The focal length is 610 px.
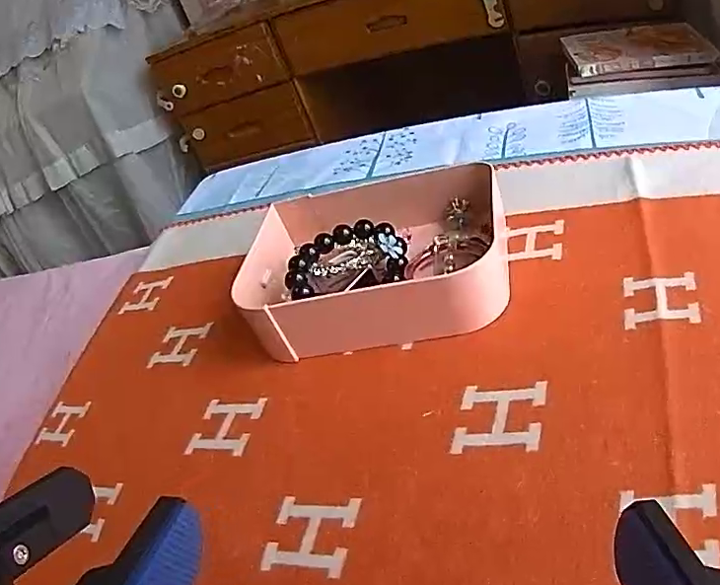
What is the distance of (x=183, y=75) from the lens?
1.395m

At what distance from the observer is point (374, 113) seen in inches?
64.97

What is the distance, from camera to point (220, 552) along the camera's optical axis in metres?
0.325

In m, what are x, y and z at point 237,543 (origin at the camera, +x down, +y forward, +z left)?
(0.144, 0.326, 0.074)

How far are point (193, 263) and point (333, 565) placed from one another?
0.377m

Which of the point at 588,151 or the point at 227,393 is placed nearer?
the point at 227,393

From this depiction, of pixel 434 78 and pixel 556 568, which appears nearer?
pixel 556 568

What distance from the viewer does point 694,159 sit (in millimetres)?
450

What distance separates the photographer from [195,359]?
47.4 centimetres

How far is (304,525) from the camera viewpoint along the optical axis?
32.0 centimetres

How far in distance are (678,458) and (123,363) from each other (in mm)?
443

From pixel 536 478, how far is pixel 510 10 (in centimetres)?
110.5

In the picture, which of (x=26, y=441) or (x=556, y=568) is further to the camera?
(x=26, y=441)

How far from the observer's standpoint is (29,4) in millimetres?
1402

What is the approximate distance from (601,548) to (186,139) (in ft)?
4.934

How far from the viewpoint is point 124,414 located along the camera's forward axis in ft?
1.489

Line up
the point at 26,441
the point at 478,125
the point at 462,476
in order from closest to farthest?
the point at 462,476 < the point at 478,125 < the point at 26,441

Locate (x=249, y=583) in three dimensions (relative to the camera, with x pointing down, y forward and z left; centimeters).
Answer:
(15.9, 30.3, 6.4)

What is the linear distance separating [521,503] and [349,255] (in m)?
0.233

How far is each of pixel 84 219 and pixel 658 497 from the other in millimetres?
1723

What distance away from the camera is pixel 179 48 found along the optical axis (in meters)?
1.346

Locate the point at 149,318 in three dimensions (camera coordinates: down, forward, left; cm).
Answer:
(2.1, 54.8, 19.9)

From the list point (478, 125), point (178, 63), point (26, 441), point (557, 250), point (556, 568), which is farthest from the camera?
point (178, 63)
